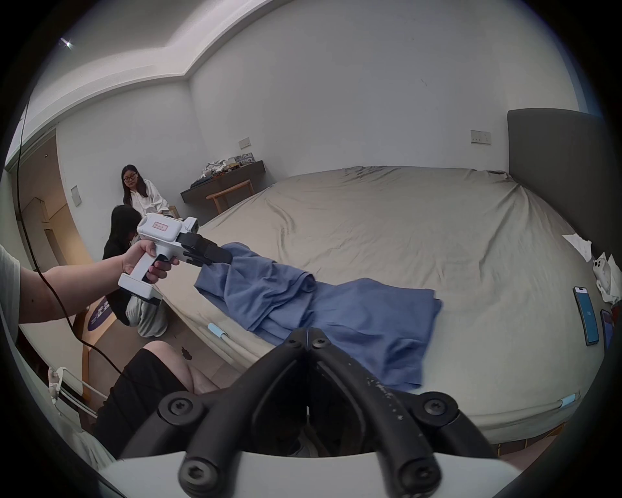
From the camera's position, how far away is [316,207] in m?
0.80

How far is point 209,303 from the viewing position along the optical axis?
1.347 feet

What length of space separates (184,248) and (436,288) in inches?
19.47

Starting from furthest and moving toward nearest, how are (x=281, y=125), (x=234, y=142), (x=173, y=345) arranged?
(x=234, y=142), (x=281, y=125), (x=173, y=345)

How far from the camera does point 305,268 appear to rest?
447 millimetres

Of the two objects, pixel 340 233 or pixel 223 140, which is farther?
pixel 223 140

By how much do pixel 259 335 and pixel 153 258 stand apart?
0.26 meters

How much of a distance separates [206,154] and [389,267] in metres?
2.66

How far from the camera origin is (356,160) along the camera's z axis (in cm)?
137.2

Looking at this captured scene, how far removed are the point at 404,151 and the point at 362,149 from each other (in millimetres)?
334

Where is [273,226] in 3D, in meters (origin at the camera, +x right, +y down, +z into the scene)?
(-0.150, -0.090, 0.721)

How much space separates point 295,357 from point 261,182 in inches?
80.57

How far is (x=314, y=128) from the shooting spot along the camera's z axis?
1358 millimetres

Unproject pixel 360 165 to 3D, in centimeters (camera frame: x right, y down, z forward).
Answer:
(40.7, -69.3, 138.6)

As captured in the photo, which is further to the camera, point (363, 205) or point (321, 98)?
point (321, 98)

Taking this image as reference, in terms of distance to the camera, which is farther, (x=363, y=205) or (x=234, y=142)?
(x=234, y=142)

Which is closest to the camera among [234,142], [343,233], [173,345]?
[343,233]

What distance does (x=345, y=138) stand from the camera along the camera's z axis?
1305mm

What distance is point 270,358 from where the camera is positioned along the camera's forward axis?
2.83 inches

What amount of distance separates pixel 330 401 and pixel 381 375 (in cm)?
16.7

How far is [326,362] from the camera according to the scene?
71 mm

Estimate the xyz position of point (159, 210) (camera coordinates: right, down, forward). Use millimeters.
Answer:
(-1470, -373, 1358)

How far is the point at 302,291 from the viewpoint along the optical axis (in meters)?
0.33
